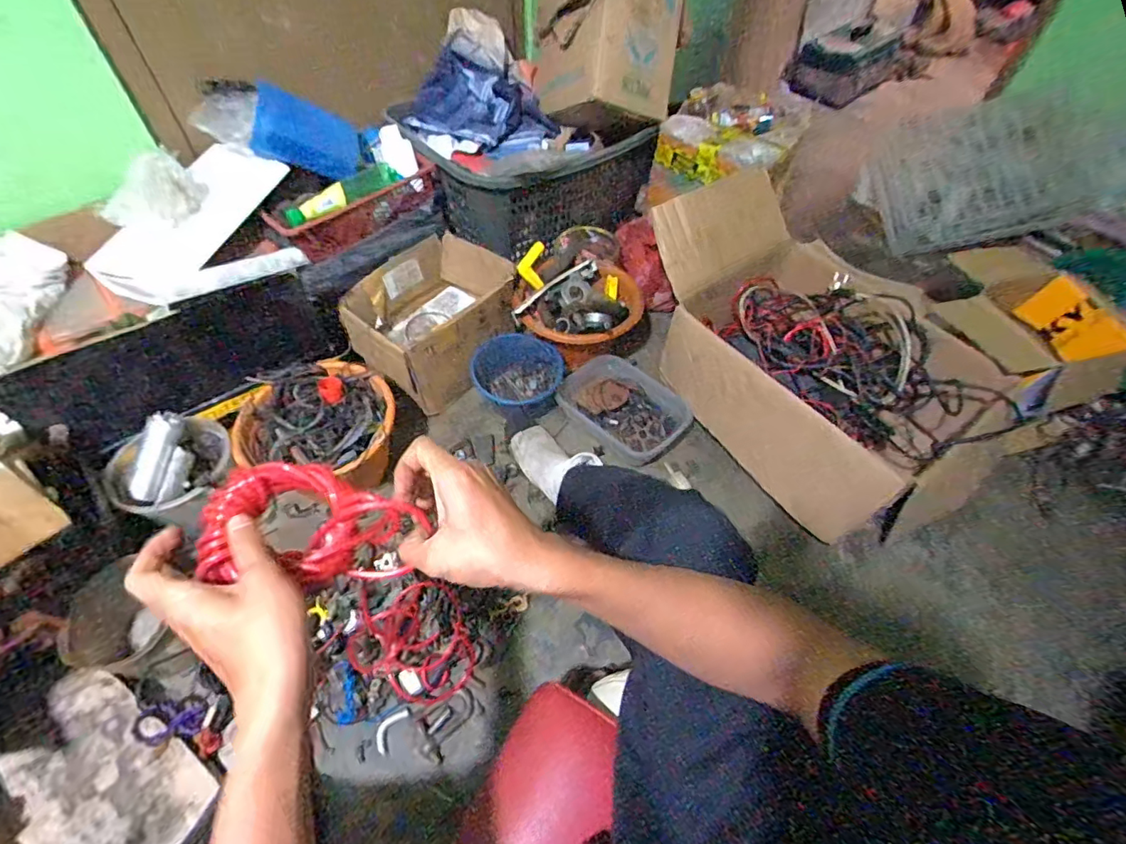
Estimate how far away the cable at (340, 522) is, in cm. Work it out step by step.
Endpoints: (200, 522), (432, 525)
True size ~ 17.3 cm
Size in the image = sqrt((432 - 200)**2 + (525 - 522)**2) = 232 px
Focal length ~ 510 px
Distance from the camera = focal length * true size / size in the image = 510 * 17.3 / 232 = 38.0 cm
